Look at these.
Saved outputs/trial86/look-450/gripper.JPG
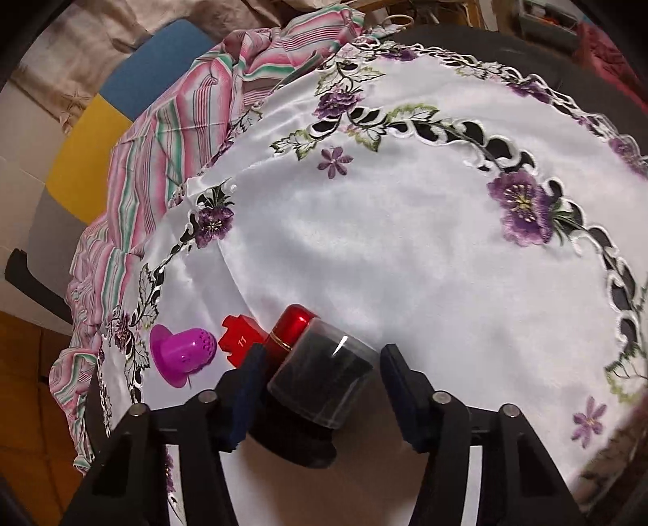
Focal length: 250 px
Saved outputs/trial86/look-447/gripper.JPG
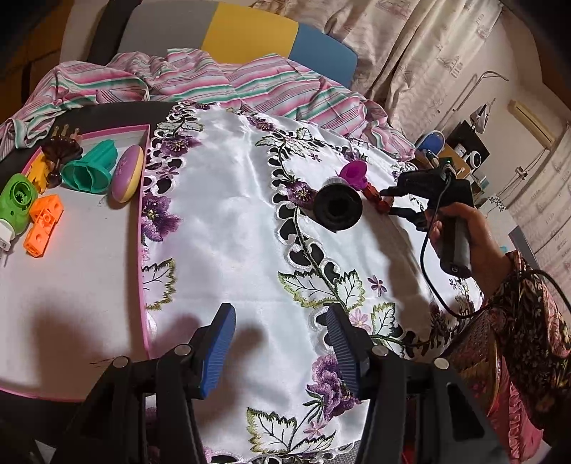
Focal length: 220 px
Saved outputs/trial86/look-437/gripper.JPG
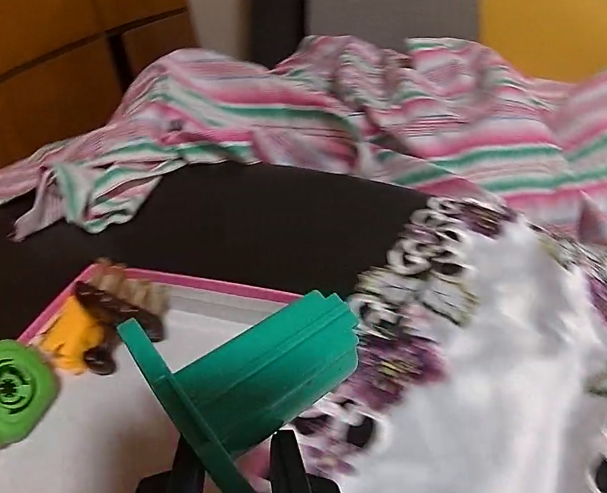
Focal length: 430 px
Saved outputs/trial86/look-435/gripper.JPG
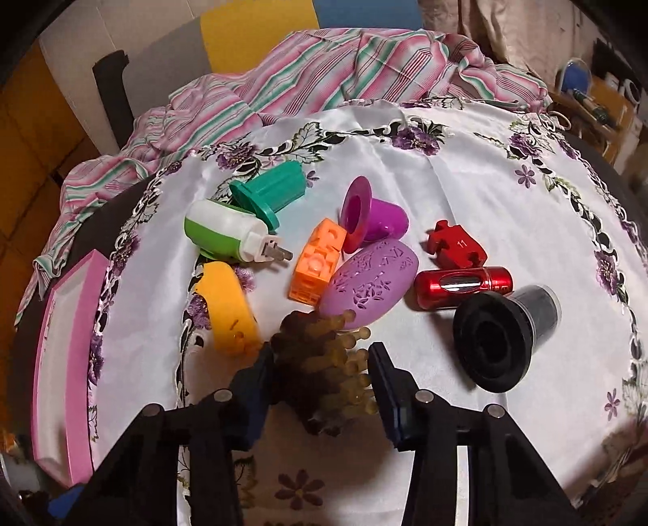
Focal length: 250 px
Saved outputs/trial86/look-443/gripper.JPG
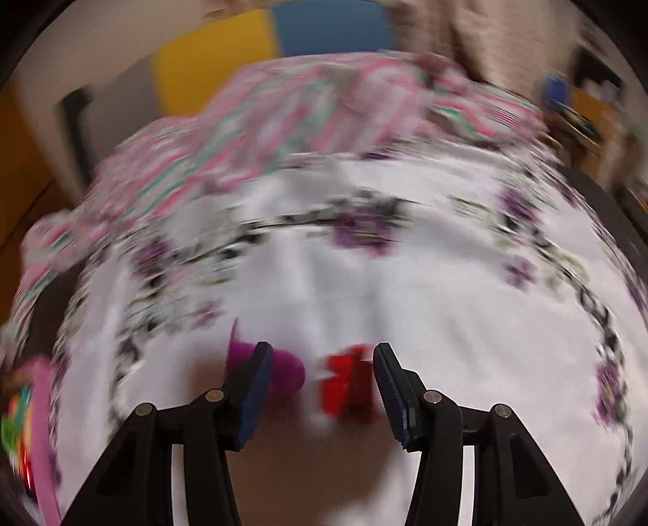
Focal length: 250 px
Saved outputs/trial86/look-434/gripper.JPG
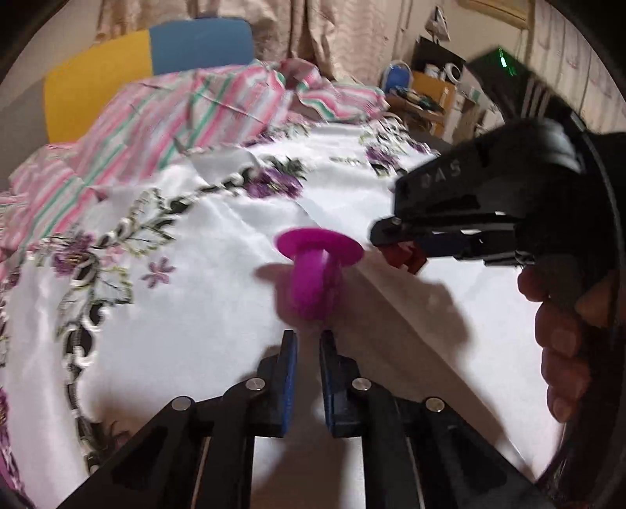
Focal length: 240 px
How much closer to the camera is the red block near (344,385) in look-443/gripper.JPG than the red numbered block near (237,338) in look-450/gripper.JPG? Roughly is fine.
3 centimeters.
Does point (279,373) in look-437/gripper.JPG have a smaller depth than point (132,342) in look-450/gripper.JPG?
Yes.
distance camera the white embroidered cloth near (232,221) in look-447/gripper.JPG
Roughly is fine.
22 centimeters.
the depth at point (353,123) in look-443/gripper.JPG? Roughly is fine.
34 centimeters.
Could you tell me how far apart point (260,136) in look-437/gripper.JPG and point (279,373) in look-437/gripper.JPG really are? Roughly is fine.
42 centimeters.
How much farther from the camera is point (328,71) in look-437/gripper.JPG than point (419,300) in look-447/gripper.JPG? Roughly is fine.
53 centimeters.
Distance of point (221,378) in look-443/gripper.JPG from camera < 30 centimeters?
Yes.
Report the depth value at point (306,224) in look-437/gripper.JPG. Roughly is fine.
36 centimeters.
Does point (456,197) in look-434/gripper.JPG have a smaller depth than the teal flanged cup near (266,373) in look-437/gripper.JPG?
Yes.
